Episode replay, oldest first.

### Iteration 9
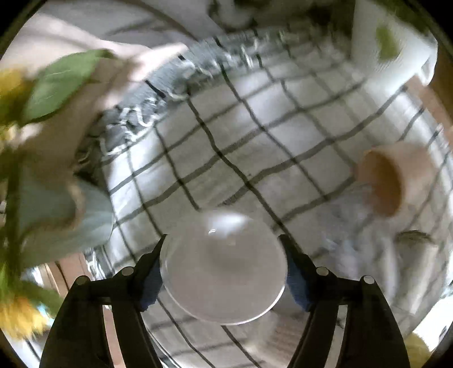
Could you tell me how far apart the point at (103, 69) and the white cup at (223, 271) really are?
approx. 24.3cm

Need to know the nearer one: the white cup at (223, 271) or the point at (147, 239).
the white cup at (223, 271)


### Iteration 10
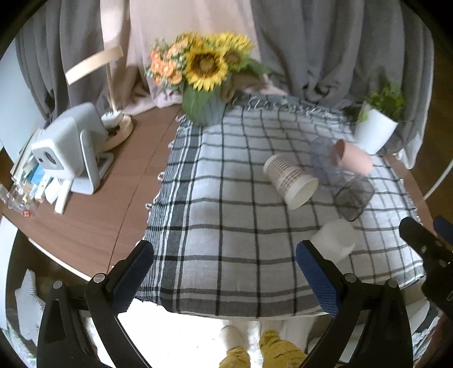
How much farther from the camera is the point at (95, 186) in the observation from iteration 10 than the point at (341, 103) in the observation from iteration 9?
14.6cm

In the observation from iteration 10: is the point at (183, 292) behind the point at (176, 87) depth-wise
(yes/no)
no

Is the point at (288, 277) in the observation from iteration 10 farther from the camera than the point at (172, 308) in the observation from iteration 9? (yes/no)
yes

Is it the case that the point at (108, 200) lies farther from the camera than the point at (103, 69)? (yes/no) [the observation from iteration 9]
yes

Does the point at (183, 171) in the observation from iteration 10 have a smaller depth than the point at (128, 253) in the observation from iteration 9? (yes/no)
no

